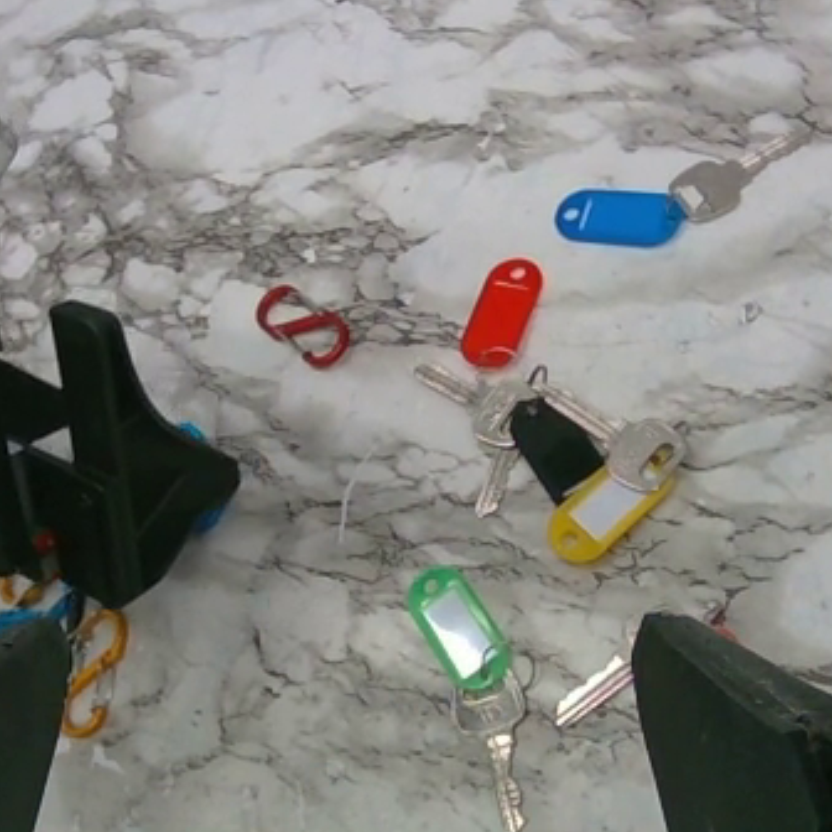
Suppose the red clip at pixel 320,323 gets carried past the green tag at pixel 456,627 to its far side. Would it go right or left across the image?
right
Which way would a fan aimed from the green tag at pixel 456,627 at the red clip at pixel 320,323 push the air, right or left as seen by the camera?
left
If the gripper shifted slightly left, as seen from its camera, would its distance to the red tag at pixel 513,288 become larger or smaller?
larger
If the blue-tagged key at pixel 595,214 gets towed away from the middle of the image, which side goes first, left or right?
right
